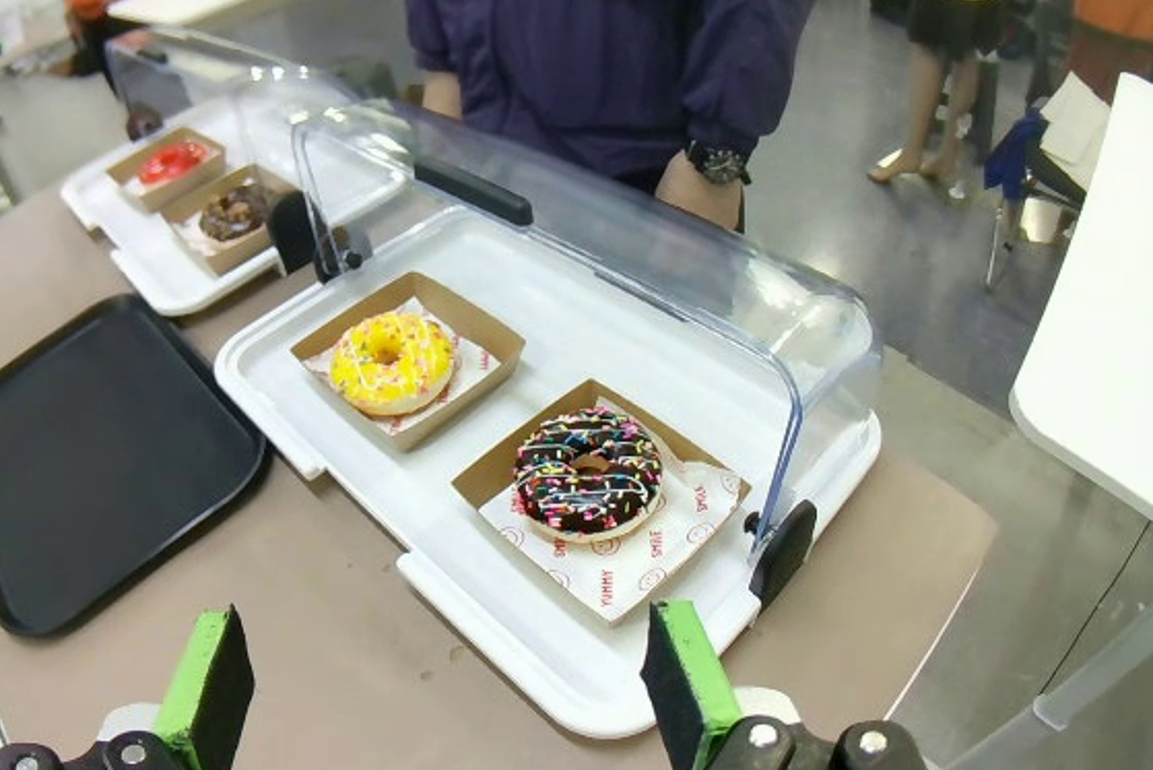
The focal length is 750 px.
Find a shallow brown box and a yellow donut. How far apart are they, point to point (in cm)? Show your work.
Shallow brown box: pixel (440, 300), depth ≈ 61.5 cm
Yellow donut: pixel (394, 362), depth ≈ 55.8 cm
Offset in the image plane ≈ 6.1 cm
Depth offset = 61.5 - 55.8 = 5.7 cm
Straight-line distance = sqrt(offset in the image plane^2 + depth offset^2) = sqrt(6.1^2 + 5.7^2) = 8.3 cm
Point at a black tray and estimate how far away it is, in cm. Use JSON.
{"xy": [95, 453], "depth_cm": 57.0}
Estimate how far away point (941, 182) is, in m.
2.273
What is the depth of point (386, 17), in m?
2.137
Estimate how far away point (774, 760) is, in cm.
9.3
